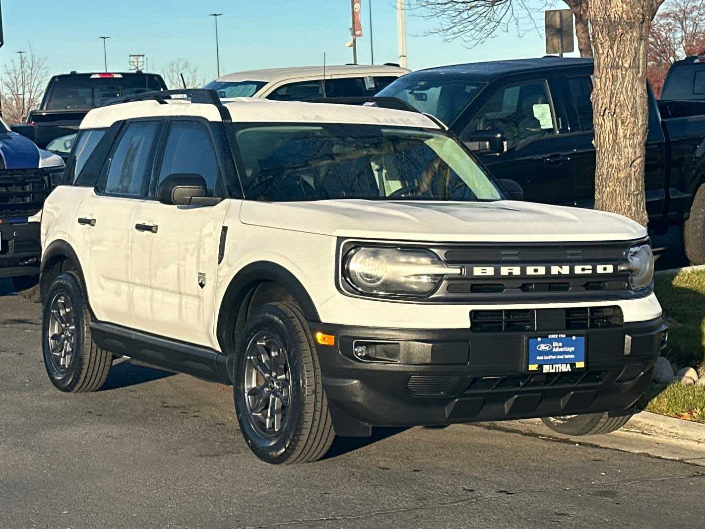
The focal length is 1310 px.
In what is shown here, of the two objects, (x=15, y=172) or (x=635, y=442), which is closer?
(x=635, y=442)

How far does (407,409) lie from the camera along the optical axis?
5870 mm

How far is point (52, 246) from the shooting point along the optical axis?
8433mm

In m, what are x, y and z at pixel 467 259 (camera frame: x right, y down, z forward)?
(0.51, -0.02, 5.84)

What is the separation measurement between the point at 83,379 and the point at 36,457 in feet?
5.04

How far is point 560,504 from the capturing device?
5.66 metres

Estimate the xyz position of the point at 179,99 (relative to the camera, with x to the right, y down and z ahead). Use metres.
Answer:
(-1.00, -0.96, 7.61)

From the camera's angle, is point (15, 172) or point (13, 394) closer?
point (13, 394)

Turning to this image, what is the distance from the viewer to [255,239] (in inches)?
254

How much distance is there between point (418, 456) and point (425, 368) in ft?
3.19

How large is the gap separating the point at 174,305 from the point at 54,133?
37.1ft

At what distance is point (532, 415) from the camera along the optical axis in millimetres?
6093

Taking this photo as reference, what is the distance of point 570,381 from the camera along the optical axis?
6053 millimetres

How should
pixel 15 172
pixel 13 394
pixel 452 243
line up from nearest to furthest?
pixel 452 243 < pixel 13 394 < pixel 15 172

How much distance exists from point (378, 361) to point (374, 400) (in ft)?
0.60

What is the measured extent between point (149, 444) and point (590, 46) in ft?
70.3

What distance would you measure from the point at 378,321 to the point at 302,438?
736 millimetres

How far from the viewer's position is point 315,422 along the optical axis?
6060mm

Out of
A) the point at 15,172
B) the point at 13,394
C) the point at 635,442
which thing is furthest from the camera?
the point at 15,172

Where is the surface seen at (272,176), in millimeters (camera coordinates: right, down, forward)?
(-424, -462, 6920)

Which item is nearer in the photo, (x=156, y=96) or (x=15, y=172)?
(x=156, y=96)

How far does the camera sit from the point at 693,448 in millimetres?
6795

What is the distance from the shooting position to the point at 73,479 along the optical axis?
6.13 meters
